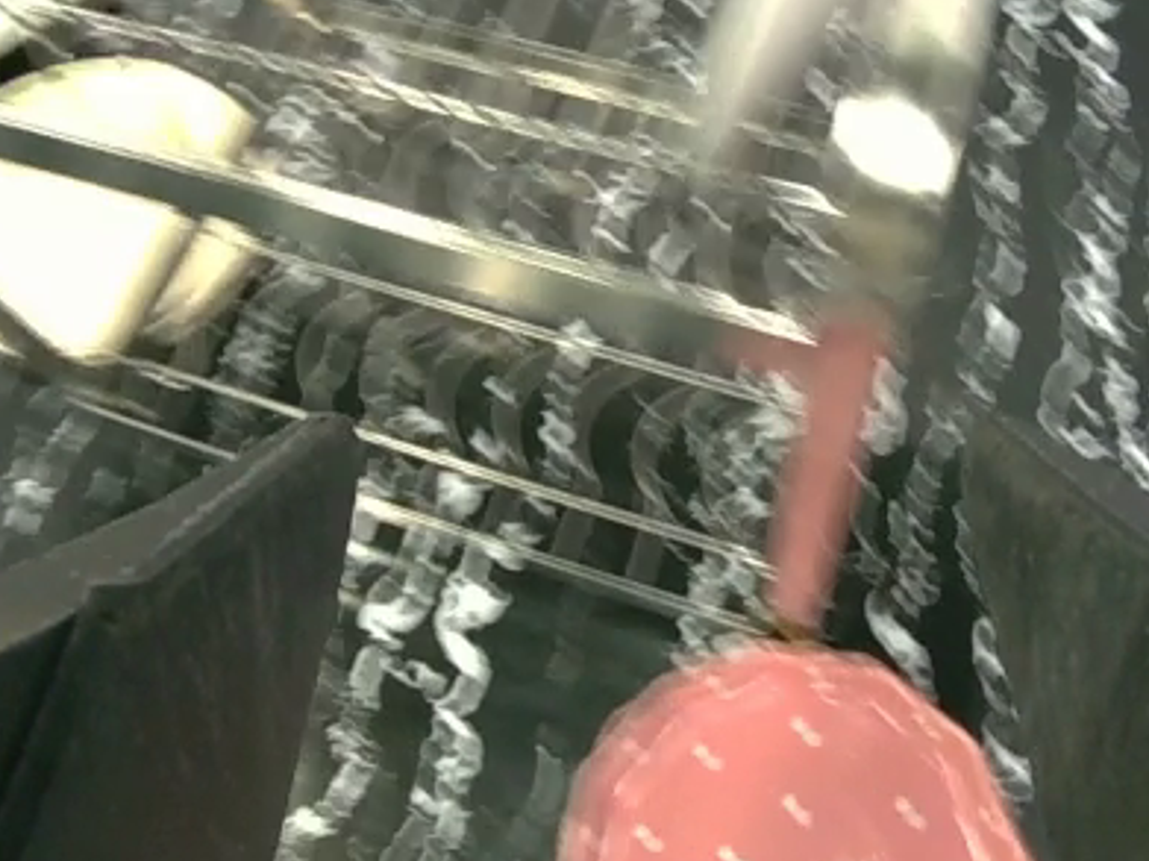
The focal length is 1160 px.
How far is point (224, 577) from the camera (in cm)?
10.2
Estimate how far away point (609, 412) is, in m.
0.650
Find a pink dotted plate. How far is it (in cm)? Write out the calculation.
Position in the image: (783, 818)
Edges: (571, 813), (1006, 813)
Apparent span = 1006 − 571 = 435 px
Actual span ≈ 19.1 cm
Depth = focal length × actual span ÷ apparent span = 1160 × 19.1 ÷ 435 = 50.9 cm
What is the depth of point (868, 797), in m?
0.505
